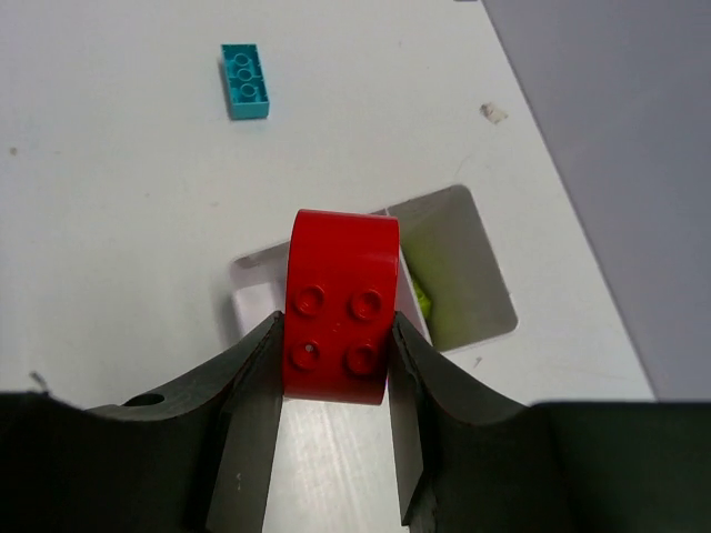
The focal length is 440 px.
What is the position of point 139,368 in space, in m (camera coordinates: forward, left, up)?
(0.309, 0.155, -0.068)

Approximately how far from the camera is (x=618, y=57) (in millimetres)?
375

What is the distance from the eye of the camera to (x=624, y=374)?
0.411 meters

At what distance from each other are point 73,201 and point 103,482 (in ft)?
1.154

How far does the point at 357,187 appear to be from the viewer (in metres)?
0.397

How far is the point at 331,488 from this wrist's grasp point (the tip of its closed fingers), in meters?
0.221

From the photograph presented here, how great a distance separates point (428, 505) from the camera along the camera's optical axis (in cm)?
7.3

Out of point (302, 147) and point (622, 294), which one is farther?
point (622, 294)

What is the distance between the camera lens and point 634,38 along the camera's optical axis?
359mm

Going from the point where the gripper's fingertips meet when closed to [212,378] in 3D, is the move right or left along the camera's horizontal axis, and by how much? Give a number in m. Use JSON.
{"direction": "left", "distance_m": 0.023}

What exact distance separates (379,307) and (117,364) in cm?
25.6

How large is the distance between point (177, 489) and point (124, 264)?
12.14 inches

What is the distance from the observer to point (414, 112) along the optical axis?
0.438 metres

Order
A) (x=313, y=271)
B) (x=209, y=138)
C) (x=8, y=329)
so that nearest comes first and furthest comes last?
1. (x=313, y=271)
2. (x=8, y=329)
3. (x=209, y=138)

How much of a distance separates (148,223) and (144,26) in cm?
19.4

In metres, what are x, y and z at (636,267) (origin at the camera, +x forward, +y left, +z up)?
(0.403, -0.262, 0.006)

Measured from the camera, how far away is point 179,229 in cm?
34.5

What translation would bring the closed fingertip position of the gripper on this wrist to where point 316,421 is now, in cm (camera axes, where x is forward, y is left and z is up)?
(17.9, 2.4, -9.6)

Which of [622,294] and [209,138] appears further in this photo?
[622,294]

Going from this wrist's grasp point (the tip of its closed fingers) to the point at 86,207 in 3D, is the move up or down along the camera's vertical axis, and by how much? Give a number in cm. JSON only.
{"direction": "up", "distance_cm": 6.7}

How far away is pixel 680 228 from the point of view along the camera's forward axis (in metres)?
0.358

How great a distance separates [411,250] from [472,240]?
76 mm

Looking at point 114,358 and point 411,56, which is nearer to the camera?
point 114,358

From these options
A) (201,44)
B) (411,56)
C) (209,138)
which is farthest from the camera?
(411,56)

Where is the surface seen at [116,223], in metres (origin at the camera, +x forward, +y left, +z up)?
(0.334, 0.185, 0.038)

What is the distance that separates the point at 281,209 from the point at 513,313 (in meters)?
0.214

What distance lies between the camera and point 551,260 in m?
0.427
